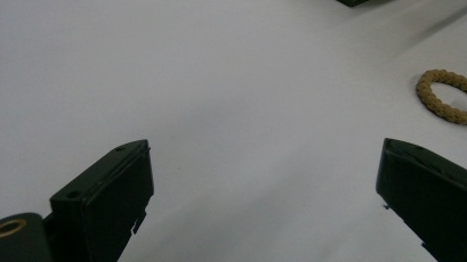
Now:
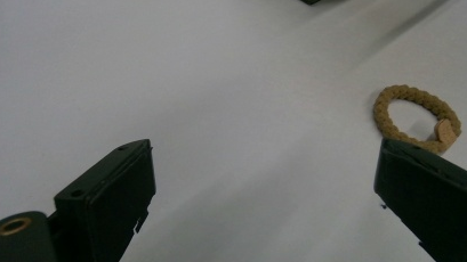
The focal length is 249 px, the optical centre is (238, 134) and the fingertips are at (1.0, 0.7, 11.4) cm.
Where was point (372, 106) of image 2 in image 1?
[415, 85]
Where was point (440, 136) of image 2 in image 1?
out of view
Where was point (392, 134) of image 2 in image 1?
[436, 105]
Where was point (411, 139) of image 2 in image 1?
[454, 109]
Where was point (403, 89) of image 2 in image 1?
[442, 73]
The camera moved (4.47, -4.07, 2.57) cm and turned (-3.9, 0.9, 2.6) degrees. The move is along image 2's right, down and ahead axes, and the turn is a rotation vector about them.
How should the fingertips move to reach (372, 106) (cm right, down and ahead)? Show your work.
Same point in image 1: (415, 85)
Lens distortion: small
Without the rotation = (415, 85) rotated by (3.9, -0.9, -2.6) degrees = (409, 60)
Disparity in y = 60 - 106 = -46 px
Pixels from centre = 60 - 134 = -74 px
Depth = (focal length × move down - pixels from centre × move ahead) / disparity = (249 × (-4.07) - (-74) × 2.57) / (-46) = (-1013.43 - (-190.18)) / (-46) = -823.25 / (-46) = 17.9 cm
Right of the camera = (x - centre x) × depth / focal length = (372 - 238) × 17.9 / 249 = 9.6 cm
Down from the camera = (y - centre y) × depth / focal length = (106 - 134) × 17.9 / 249 = -2.0 cm
Offset = (right, down, depth) - fingertips = (9.6, -2.0, 17.9) - (1.0, 0.7, 11.4) = (8.6, -2.7, 6.5) cm
Between the fingers? no
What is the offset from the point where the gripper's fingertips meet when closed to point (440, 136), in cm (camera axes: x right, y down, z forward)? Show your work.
Same point in image 1: out of view, so can't triangulate
Estimated depth ≈ 15.5 cm
Right of the camera = (x - centre x) × depth / focal length = (440 - 238) × 15.5 / 249 = 12.6 cm
Down from the camera = (y - centre y) × depth / focal length = (136 - 134) × 15.5 / 249 = 0.1 cm
Offset = (right, down, depth) - fingertips = (12.6, 0.1, 15.5) - (1.0, 0.7, 11.4) = (11.6, -0.6, 4.1) cm
Between the fingers? no
